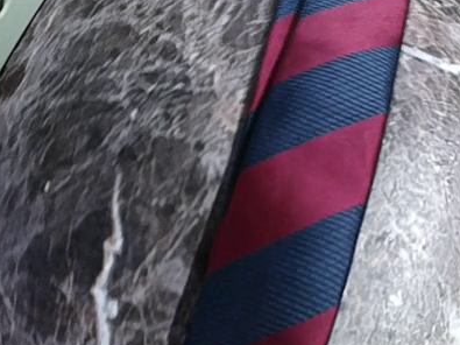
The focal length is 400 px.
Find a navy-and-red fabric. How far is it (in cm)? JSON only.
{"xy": [282, 253], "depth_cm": 9.1}
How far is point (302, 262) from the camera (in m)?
0.090
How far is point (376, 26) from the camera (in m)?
0.108
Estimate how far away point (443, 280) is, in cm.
10.4
